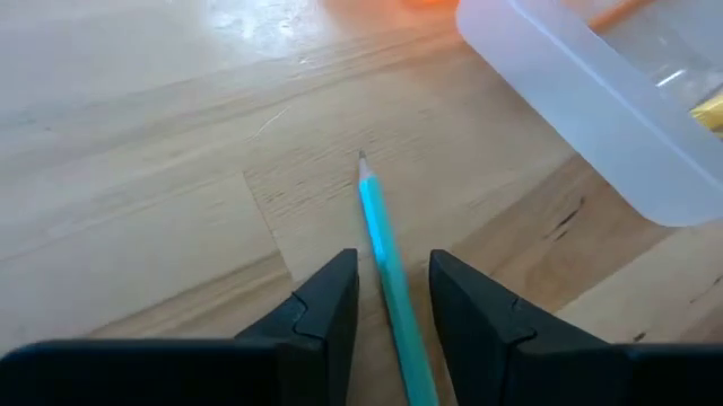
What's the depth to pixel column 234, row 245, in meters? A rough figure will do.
0.11 meters
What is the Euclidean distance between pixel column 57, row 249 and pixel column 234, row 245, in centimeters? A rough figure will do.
5 centimeters
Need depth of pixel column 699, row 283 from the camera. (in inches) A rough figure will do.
5 inches
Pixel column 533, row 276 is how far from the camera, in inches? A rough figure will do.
4 inches
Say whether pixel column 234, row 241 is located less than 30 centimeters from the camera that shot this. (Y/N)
Y
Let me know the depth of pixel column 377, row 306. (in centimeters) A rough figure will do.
10 centimeters
